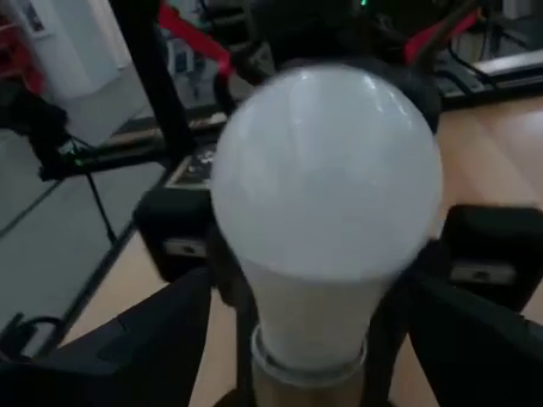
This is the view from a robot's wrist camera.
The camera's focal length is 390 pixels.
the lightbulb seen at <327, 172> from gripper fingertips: 42 millimetres.
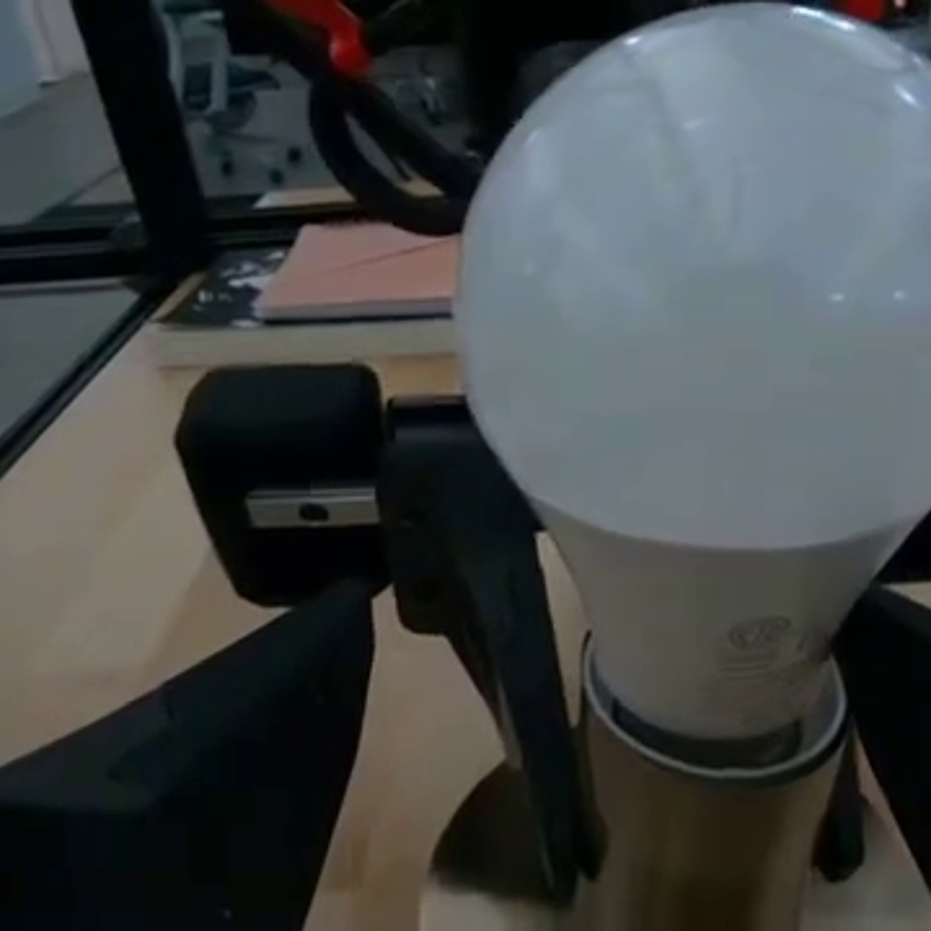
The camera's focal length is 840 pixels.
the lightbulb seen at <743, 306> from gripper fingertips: 53 millimetres.
